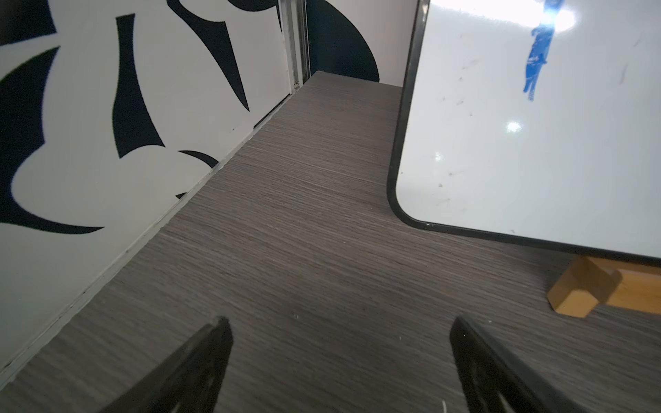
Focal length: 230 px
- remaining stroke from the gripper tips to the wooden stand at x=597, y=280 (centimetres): 3.8
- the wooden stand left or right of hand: right
